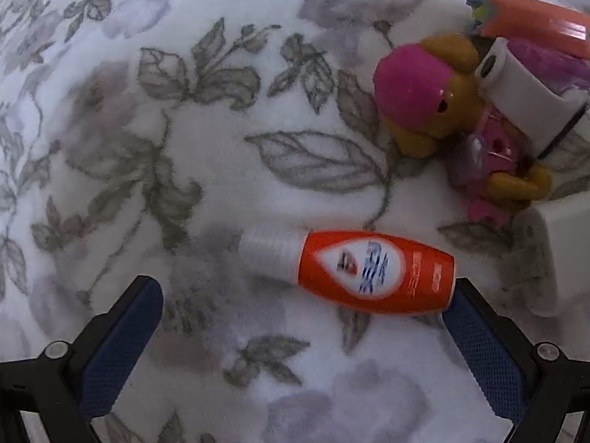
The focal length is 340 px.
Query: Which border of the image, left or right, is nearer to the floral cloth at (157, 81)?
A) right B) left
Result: B) left
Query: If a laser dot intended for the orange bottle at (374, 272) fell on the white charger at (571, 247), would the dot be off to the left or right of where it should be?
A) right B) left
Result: A) right
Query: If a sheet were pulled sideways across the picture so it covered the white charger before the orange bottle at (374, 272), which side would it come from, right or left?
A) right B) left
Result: A) right
